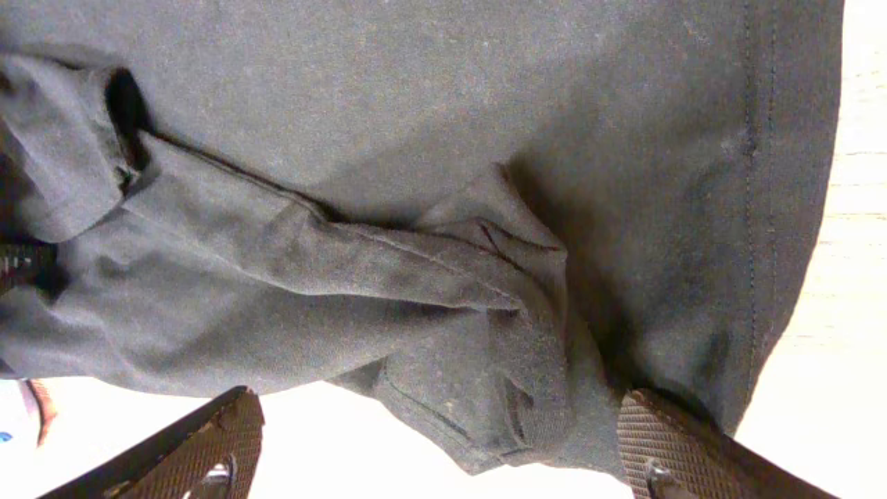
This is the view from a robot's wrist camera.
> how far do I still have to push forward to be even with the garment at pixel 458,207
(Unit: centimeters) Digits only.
8.6
